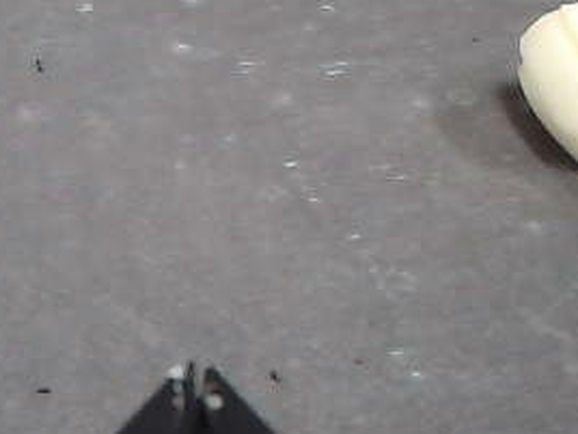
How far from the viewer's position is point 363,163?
42.5cm

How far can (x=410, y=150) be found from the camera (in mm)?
436

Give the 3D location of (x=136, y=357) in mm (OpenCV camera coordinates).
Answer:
(-49, 45, 313)

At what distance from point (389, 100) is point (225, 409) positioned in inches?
14.63

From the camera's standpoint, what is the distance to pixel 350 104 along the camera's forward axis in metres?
0.47

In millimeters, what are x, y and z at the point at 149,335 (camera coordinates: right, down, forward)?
(-46, 40, 323)

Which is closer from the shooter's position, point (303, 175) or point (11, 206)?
point (11, 206)

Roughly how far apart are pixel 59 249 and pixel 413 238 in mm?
134

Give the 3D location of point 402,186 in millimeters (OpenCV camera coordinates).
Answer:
(46, -13, 410)

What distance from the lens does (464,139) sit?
44.5 centimetres

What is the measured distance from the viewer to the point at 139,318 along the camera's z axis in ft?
1.08

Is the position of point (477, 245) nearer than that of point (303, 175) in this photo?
Yes

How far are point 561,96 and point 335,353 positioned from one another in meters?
0.16

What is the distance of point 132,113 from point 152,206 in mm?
83

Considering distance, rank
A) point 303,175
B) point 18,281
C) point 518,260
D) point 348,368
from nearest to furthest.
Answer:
1. point 348,368
2. point 18,281
3. point 518,260
4. point 303,175

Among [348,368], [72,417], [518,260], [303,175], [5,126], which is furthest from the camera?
[5,126]

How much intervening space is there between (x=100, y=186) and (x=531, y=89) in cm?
18.8

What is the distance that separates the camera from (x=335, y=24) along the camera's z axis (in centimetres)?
55.3

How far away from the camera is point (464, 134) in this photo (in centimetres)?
44.9

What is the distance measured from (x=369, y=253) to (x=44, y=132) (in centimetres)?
16.6

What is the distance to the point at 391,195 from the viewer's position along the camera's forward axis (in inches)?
15.89

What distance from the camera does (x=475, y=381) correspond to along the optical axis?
1.024ft

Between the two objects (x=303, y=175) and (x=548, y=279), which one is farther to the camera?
(x=303, y=175)
